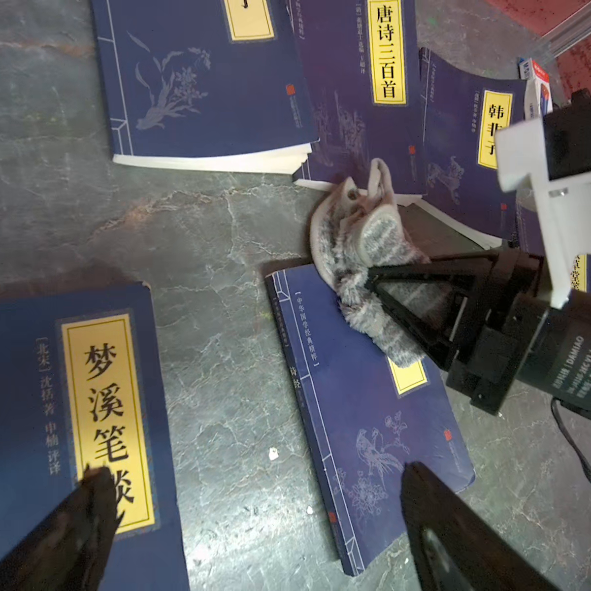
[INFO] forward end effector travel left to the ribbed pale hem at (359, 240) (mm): 153
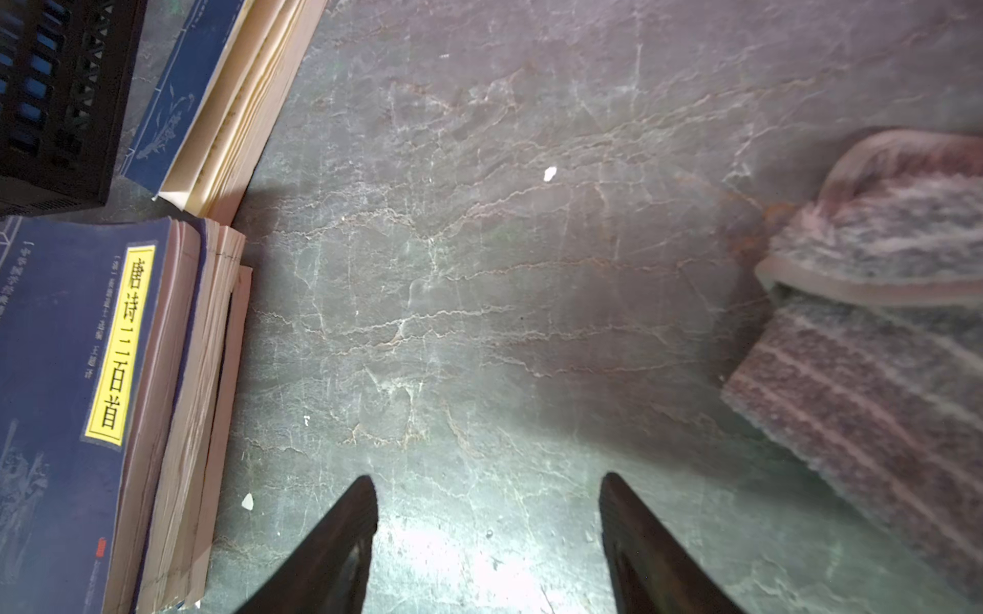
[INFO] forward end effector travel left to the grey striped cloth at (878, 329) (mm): 27
